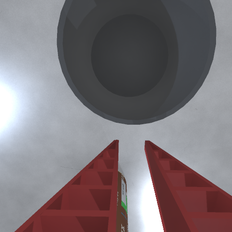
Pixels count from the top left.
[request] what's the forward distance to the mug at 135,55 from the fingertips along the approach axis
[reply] 1.8 in
